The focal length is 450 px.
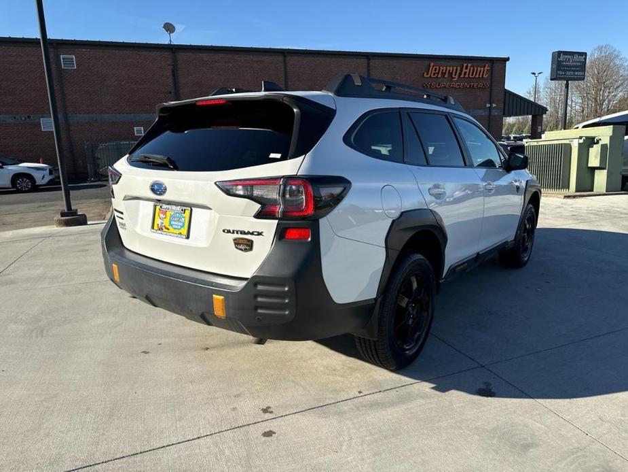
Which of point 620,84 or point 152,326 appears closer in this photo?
point 152,326

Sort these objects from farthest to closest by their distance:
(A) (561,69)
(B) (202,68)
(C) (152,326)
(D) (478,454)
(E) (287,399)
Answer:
(A) (561,69), (B) (202,68), (C) (152,326), (E) (287,399), (D) (478,454)

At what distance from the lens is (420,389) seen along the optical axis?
9.64ft

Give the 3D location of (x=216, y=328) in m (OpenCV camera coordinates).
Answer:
(-0.84, 0.80, 3.88)

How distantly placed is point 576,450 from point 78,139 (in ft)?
86.5

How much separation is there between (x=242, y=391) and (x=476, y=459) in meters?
1.43

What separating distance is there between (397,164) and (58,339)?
3044mm

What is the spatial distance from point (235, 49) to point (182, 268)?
25519 mm

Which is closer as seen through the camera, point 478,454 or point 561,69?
point 478,454

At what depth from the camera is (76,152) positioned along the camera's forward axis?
2391 centimetres

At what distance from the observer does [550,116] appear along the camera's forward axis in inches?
3014

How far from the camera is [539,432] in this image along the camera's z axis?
98.5 inches

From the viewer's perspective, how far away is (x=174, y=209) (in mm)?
2760

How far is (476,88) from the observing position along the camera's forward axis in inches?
1300

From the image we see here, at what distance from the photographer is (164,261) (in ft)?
9.41

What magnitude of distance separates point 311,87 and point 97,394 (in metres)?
26.4

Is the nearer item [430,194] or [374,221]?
[374,221]

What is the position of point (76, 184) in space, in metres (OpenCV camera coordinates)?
(-10.78, -2.33, 20.48)

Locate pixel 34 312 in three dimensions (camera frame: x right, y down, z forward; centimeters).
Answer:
(-264, 72, 427)

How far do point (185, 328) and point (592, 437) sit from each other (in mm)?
2993

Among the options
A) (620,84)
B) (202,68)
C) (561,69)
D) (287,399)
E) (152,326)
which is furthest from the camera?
(620,84)

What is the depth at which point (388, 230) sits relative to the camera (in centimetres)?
280

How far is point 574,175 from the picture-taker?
12.3 m
